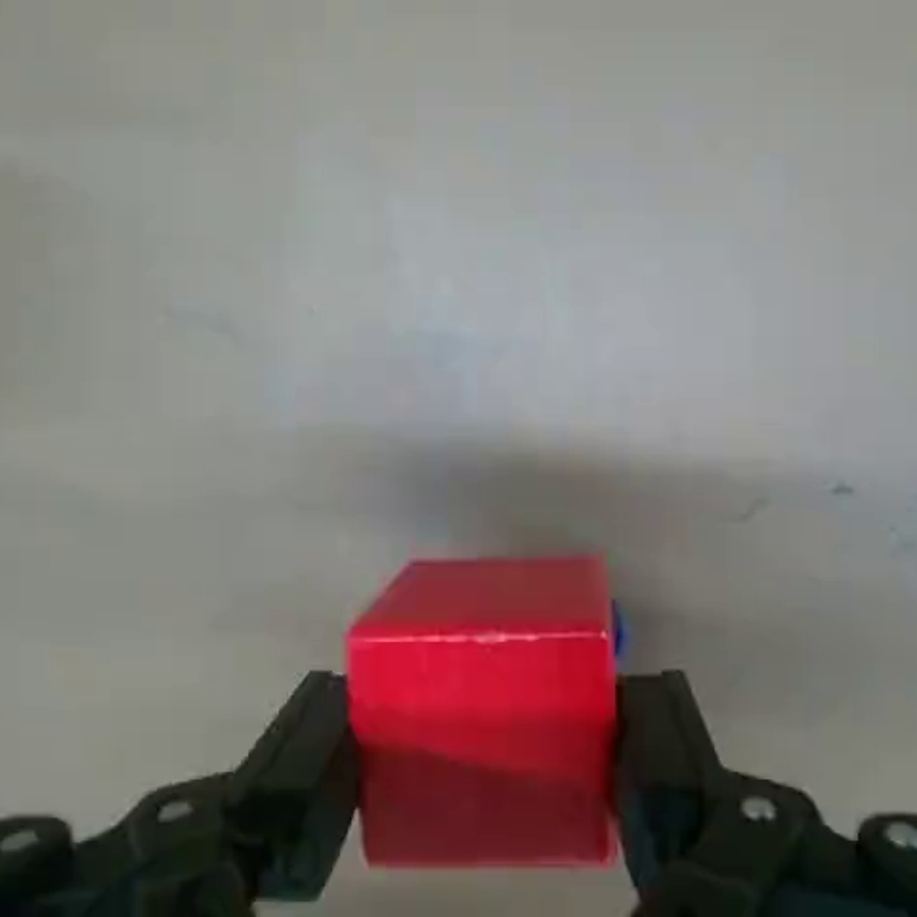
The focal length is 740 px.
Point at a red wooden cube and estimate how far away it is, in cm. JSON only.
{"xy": [484, 707], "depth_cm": 12.7}
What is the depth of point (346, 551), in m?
0.270
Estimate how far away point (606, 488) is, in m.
0.265
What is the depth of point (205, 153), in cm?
25.7
